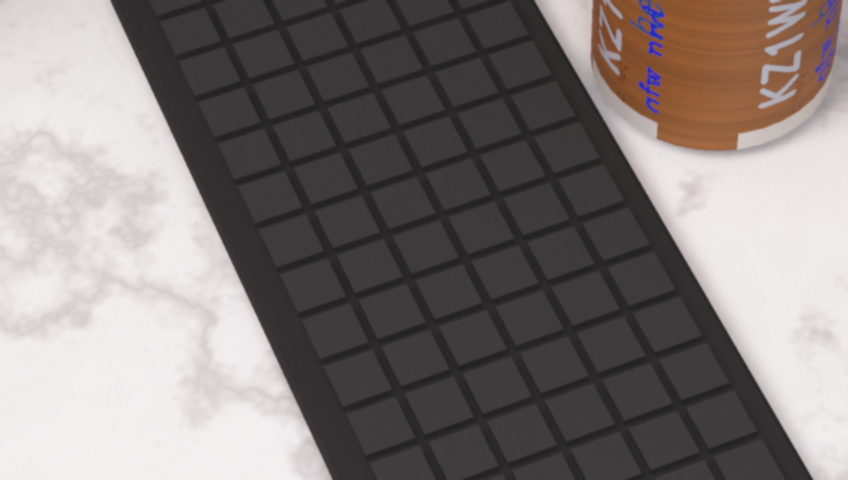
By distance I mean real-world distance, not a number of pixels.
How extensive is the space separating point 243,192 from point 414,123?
0.203 ft

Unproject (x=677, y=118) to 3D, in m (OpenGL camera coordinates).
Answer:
(0.082, 0.039, -0.949)

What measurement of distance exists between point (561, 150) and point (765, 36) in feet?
0.254

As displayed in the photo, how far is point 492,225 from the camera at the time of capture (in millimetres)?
928

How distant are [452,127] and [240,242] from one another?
0.263 ft

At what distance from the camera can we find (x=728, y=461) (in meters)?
0.873

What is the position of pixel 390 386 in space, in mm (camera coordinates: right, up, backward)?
(-10, -45, -896)

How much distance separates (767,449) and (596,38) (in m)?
0.161

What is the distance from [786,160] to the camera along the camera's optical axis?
3.159 feet

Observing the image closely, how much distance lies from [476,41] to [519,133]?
0.044 metres

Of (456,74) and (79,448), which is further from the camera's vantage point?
(456,74)

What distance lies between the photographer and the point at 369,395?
89.0 centimetres

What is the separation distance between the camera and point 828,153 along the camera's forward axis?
37.96 inches

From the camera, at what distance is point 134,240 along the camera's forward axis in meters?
0.949

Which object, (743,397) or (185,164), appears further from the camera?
(185,164)

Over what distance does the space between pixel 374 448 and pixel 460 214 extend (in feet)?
0.300

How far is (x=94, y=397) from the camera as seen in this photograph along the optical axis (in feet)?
2.994

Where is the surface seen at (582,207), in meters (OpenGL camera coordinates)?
(0.050, 0.010, -0.932)

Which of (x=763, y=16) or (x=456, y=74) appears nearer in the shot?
(x=763, y=16)

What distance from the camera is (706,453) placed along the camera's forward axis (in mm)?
879

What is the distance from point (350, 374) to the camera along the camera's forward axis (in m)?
0.895
